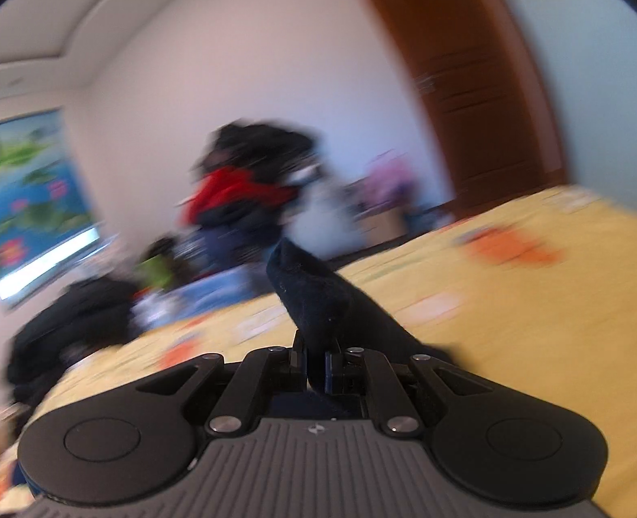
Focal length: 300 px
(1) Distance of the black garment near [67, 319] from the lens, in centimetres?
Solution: It's about 68.1cm away.
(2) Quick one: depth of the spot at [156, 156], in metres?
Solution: It's 2.301m away.
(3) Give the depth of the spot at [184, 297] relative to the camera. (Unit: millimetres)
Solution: 848mm from the camera.
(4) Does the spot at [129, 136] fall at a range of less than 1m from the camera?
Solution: no
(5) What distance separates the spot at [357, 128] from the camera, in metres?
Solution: The camera is 1.933m from the spot at [357, 128].
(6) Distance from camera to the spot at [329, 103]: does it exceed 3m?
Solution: no
